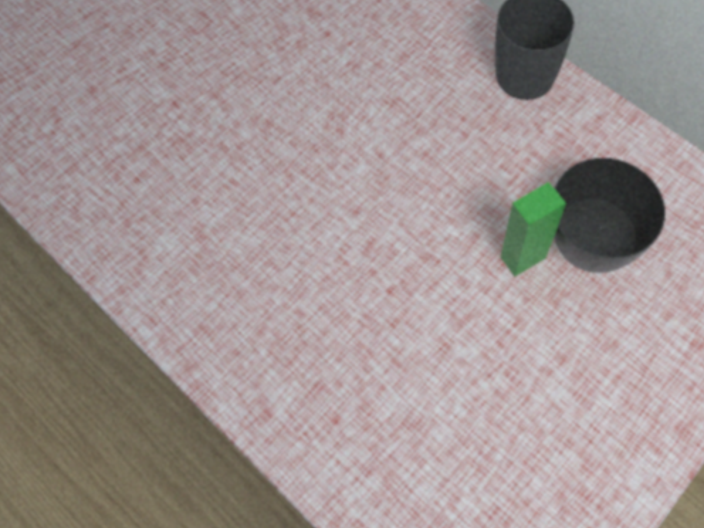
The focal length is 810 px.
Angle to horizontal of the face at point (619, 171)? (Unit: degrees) 84 deg
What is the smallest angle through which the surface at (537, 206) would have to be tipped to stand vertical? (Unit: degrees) 90 deg
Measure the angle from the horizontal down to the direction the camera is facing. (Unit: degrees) 67 deg
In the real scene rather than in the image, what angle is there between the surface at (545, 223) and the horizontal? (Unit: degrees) 89 deg
